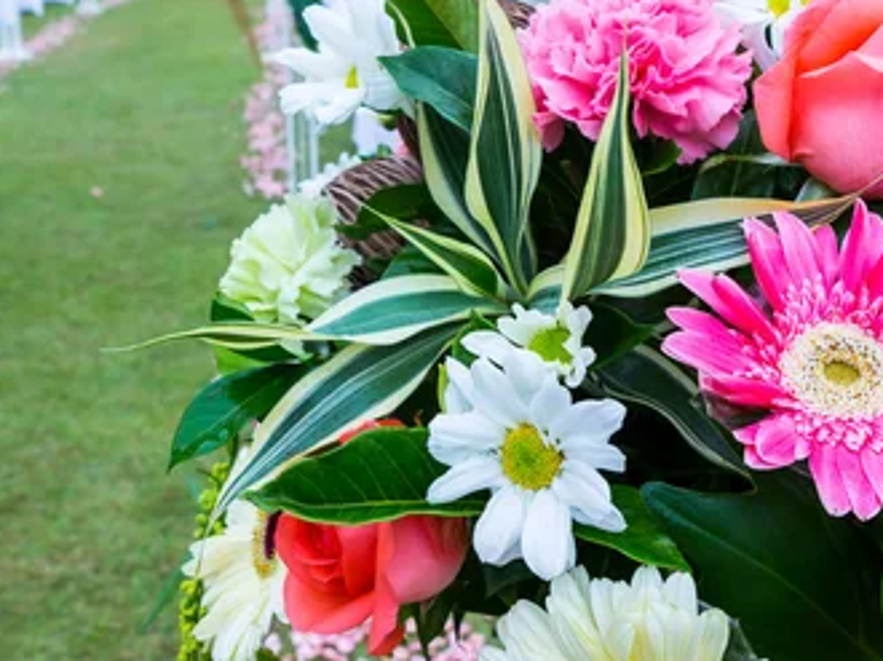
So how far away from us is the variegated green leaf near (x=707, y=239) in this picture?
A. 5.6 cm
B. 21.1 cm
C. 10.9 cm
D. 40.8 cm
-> D
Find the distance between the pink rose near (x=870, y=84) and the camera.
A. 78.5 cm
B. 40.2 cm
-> B
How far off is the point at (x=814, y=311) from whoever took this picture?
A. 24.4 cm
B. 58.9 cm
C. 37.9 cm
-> C
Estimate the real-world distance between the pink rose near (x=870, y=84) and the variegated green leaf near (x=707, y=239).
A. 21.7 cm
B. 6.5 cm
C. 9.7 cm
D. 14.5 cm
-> B
